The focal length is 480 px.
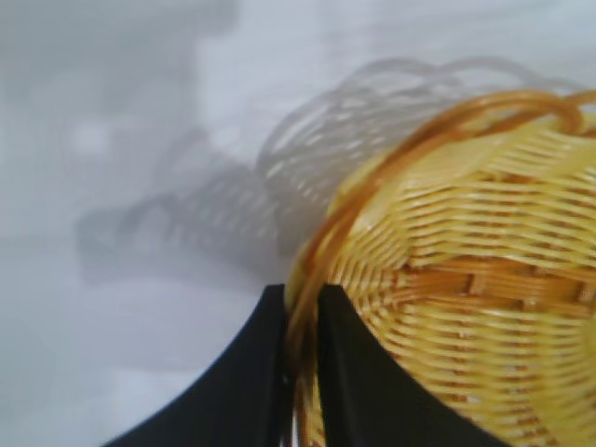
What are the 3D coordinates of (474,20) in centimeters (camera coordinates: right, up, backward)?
(4.9, 5.4, -13.8)

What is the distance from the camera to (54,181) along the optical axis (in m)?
0.126

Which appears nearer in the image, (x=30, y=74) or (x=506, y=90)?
(x=30, y=74)

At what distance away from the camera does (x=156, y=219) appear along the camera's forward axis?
13.6 cm

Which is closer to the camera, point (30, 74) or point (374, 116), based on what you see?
point (30, 74)

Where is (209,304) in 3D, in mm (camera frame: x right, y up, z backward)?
(-29, -29, -148)

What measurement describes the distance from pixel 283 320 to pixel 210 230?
4.9cm

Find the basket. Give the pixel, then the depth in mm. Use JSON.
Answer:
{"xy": [466, 280], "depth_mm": 149}

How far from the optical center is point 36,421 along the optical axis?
5.78 inches

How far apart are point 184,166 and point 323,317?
0.059m

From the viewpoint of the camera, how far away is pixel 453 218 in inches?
5.60

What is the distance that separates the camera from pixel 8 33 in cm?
11.2

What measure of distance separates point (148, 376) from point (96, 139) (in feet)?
0.247

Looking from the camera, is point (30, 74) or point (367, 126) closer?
point (30, 74)

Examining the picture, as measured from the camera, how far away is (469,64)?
142mm

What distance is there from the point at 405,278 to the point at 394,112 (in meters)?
0.050

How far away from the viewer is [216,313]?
150 mm

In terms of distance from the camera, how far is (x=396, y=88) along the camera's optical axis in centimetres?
13.9
